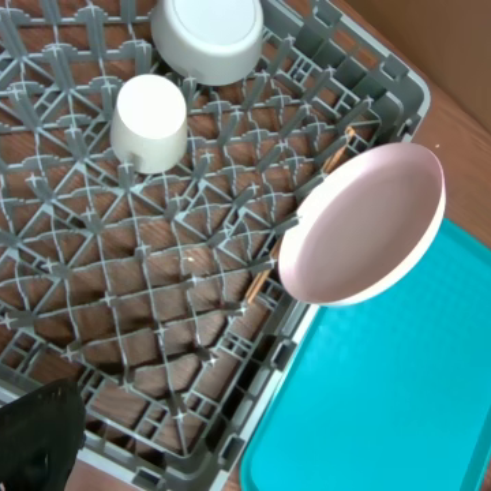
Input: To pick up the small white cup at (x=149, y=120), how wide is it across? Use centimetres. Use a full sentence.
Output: The real width of the small white cup at (x=149, y=120) is roughly 6.4 cm.
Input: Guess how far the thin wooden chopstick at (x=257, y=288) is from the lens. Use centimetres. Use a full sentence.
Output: Measured from the camera, the thin wooden chopstick at (x=257, y=288) is 49.1 cm away.
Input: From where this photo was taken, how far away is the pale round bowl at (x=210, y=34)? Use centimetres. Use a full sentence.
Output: In camera coordinates, the pale round bowl at (x=210, y=34) has a depth of 42.5 cm.
